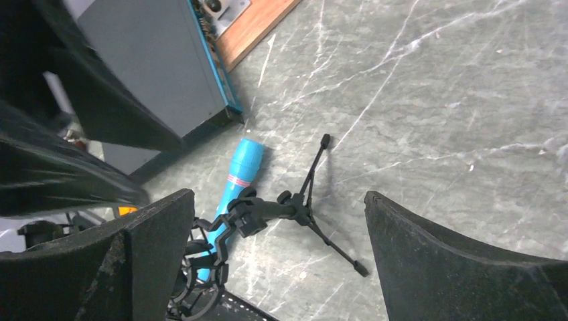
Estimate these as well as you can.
Quick one: lateral offset from the jaws to the shock-mount stand at [251, 210]?
=> Left 3 cm
After going 8 cm forward, am I still short of the shock-mount stand at [251, 210]? Reply YES or NO.
=> NO
